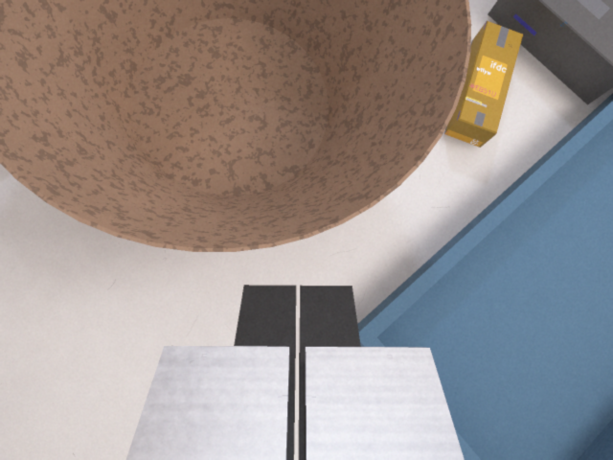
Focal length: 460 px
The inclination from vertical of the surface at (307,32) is 29°.
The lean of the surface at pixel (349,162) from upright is 28°.
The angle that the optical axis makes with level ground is 76°.
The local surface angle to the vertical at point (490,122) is 90°.
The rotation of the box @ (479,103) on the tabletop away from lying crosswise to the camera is 71°.
